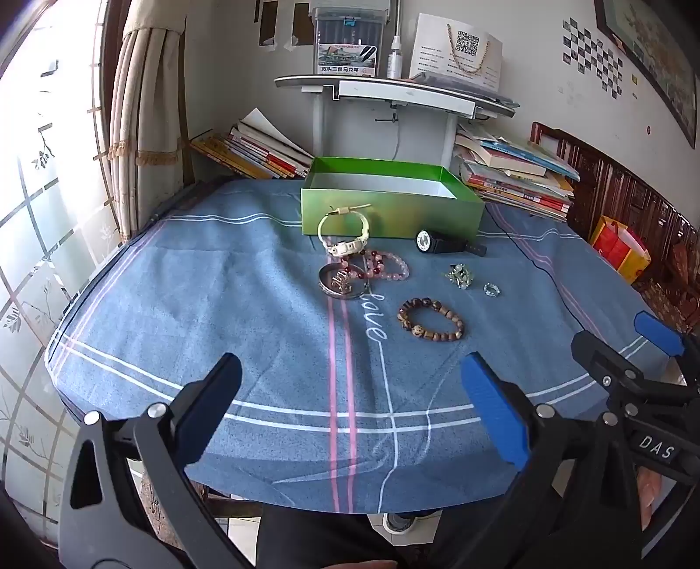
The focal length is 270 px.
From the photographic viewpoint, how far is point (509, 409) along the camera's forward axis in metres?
0.07

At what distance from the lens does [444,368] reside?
222 millimetres

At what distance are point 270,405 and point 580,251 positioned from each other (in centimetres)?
64.9

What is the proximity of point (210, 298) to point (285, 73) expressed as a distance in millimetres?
624

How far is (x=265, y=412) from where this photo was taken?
18.2 centimetres

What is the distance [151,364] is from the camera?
0.644ft

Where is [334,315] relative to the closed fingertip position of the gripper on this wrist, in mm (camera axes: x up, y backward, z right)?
(-3, -137, -15)

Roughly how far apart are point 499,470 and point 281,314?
24.8cm

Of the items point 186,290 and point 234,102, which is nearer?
point 186,290

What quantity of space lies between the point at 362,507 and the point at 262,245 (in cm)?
32.8

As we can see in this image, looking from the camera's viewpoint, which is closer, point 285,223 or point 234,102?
point 285,223

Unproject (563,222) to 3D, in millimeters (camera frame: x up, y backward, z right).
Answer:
(149, -538, 571)

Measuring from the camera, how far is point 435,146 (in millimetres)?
680

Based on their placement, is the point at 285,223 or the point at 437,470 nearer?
the point at 437,470

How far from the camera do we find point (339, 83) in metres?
0.36

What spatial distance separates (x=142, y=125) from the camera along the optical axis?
29.4 cm

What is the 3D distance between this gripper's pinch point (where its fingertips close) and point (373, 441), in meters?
0.09

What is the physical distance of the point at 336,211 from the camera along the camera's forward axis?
0.35 m

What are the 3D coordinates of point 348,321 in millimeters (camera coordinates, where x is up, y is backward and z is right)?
(-42, -263, -1)

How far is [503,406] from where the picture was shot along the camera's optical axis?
0.231 ft

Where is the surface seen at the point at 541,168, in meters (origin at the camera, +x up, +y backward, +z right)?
(0.253, -0.469, 0.445)

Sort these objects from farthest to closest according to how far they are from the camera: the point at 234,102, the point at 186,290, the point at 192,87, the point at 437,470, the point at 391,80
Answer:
the point at 234,102, the point at 192,87, the point at 391,80, the point at 186,290, the point at 437,470

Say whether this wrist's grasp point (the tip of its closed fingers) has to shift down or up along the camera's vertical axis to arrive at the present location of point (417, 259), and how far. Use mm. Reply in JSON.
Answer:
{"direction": "up", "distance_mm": 60}

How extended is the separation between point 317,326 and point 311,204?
18.3 cm

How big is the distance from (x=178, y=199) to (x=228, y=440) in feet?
1.65

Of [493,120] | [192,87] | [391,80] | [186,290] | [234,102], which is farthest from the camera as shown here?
[493,120]

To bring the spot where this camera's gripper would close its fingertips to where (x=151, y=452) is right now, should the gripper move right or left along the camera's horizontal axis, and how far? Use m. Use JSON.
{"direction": "left", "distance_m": 0.051}
